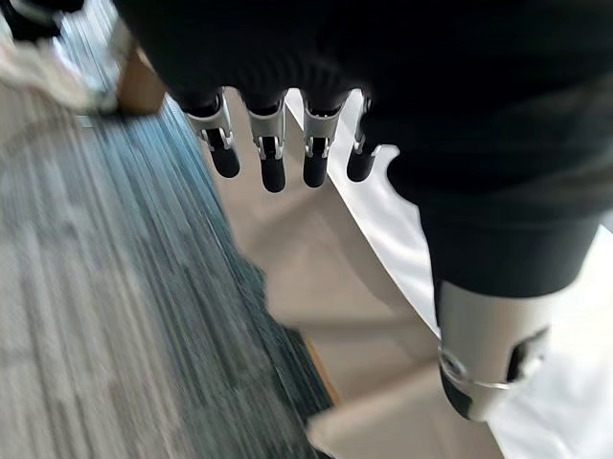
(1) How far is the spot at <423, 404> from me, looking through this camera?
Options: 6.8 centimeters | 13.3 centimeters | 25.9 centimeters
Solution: 25.9 centimeters
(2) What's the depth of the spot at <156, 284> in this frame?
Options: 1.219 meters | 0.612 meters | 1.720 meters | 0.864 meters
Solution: 0.612 meters
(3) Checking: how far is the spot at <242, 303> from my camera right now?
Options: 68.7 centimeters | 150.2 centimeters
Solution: 68.7 centimeters
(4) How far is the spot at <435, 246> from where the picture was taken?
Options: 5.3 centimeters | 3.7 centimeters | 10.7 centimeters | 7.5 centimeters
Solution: 7.5 centimeters
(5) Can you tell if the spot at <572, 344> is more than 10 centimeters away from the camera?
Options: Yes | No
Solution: Yes
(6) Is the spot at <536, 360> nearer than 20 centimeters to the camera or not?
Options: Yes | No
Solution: Yes
